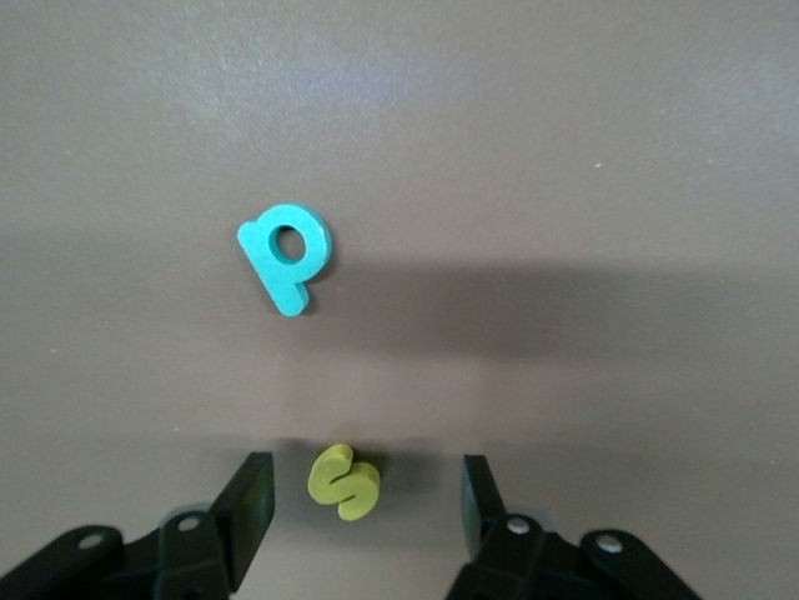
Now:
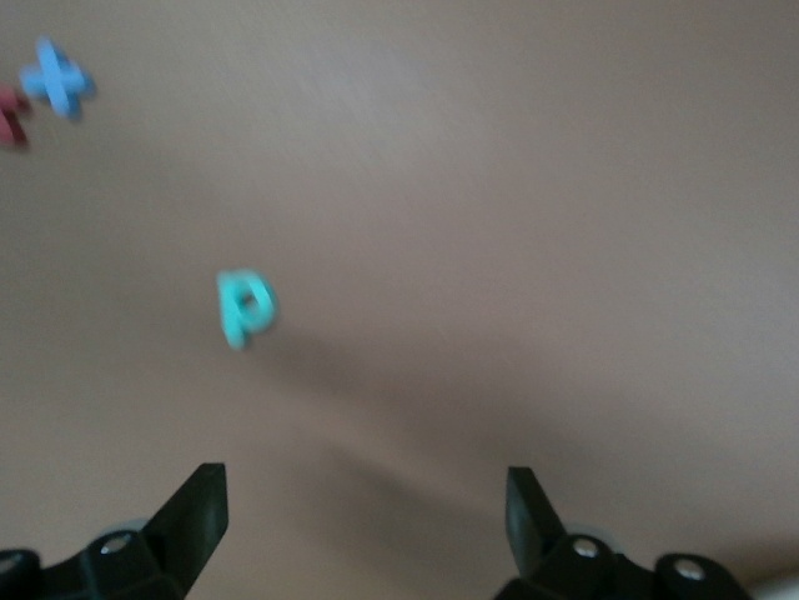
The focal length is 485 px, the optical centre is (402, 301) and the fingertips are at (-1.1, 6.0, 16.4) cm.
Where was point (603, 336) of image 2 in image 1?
out of view
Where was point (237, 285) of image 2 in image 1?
[269, 231]
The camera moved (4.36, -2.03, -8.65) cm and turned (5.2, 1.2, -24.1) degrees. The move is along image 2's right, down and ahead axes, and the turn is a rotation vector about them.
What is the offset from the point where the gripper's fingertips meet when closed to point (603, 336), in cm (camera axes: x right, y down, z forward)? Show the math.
In image 1: out of view, so can't triangulate
Estimated depth ≈ 23.6 cm
Right of the camera = (x − centre x) × depth ÷ focal length = (603 − 402) × 23.6 ÷ 485 = 9.8 cm
Down from the camera = (y − centre y) × depth ÷ focal length = (336 − 301) × 23.6 ÷ 485 = 1.7 cm
From the fingertips = (right, down, depth) − fingertips = (9.8, 1.7, 23.6) − (-1.1, 6.0, 16.4) = (10.9, -4.3, 7.2) cm
Would closing now pinch that exact spot? no
